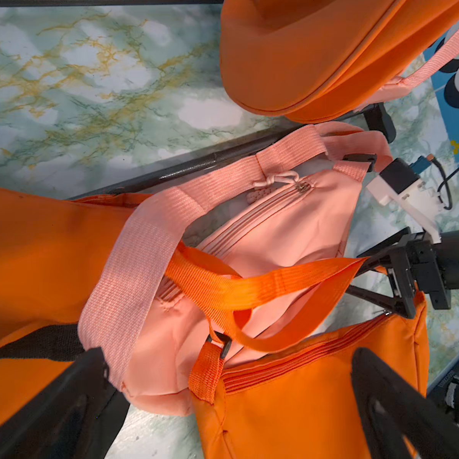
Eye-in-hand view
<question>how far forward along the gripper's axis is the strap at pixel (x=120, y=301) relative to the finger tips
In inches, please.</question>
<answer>2.6</answer>
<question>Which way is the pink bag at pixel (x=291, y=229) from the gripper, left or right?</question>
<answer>right</answer>
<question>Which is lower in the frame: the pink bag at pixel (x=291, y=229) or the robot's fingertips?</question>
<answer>the robot's fingertips</answer>
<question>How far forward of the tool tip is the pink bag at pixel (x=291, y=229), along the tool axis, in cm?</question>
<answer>19.2</answer>
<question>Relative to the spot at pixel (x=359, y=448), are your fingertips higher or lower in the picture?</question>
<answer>higher</answer>
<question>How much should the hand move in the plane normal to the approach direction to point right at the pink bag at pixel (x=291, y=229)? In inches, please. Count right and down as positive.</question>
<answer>3.1, 2.2</answer>
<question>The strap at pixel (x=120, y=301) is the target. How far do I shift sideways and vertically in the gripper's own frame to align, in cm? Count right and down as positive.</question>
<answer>-6.8, 3.6</answer>
